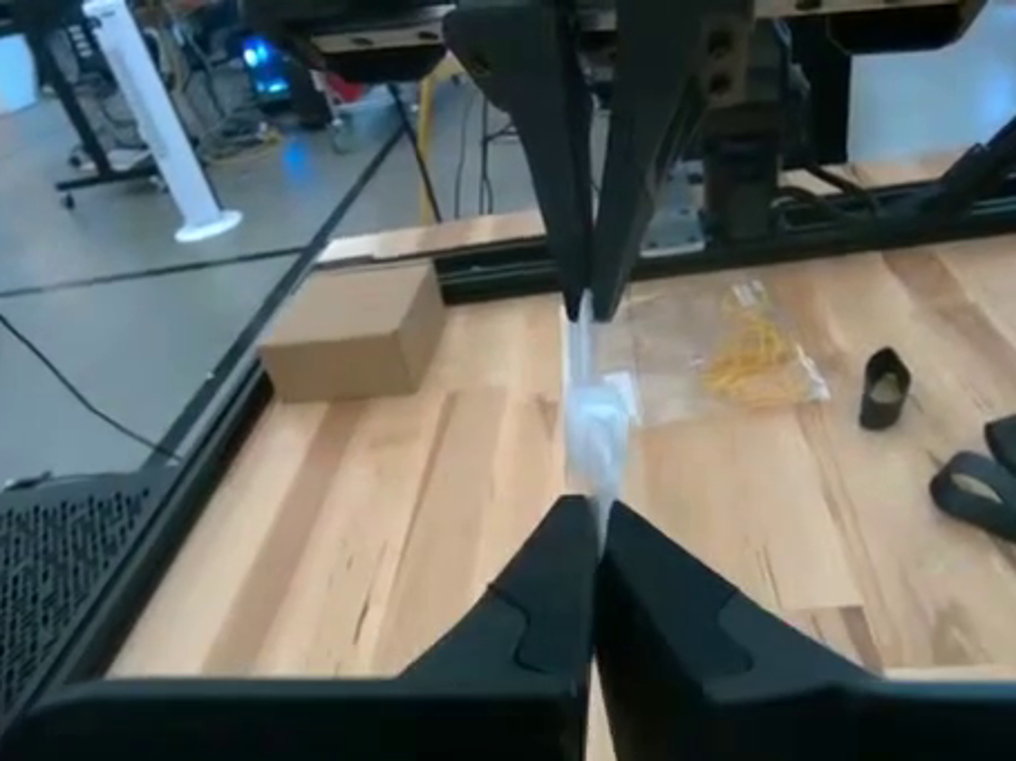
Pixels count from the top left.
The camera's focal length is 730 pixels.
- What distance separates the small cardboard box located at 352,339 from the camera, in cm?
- 48.6 centimeters
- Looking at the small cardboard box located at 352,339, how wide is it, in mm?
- 132 millimeters
